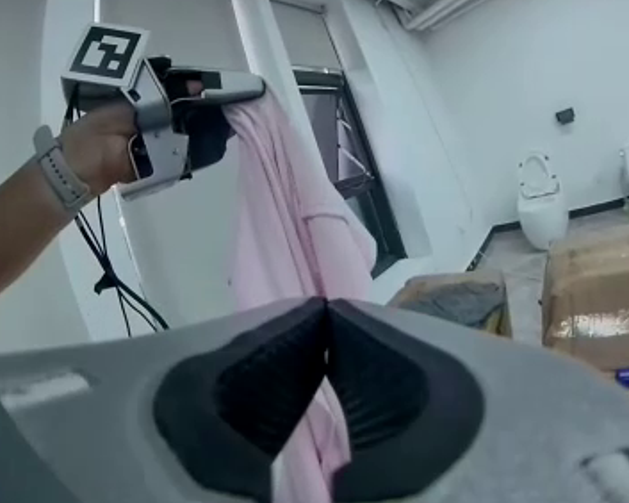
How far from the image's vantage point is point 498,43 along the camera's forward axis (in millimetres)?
1946

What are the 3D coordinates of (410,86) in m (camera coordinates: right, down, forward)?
(0.892, -1.446, 2.039)

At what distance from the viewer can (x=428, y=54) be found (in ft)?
8.127

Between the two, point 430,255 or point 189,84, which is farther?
point 430,255

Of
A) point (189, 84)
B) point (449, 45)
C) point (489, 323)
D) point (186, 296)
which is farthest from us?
point (449, 45)

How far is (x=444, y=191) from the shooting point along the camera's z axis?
2175mm

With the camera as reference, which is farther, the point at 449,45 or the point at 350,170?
the point at 449,45

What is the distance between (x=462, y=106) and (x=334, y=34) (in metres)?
1.781

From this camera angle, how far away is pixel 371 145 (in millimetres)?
1933

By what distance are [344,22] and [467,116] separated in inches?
72.36

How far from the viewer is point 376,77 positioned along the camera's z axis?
1705 mm

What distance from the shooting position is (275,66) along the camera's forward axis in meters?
1.176

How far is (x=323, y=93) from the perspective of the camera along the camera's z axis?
6.018ft

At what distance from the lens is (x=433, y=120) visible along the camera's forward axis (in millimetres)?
2235

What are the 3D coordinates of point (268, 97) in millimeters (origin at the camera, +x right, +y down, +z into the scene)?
(-52, -164, 258)

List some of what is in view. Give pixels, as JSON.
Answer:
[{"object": "cloth", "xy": [282, 232]}]

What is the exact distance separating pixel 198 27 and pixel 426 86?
87.87 inches

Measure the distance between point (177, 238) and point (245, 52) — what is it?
110.9cm
